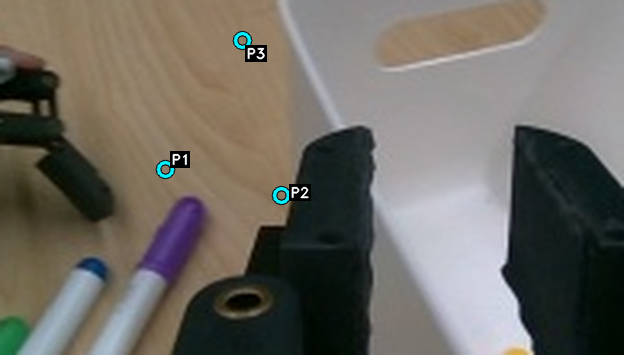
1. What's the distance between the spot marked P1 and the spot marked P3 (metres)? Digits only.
0.115
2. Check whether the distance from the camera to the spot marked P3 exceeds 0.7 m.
no
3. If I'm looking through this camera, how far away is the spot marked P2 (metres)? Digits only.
0.364
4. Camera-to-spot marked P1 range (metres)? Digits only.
0.376
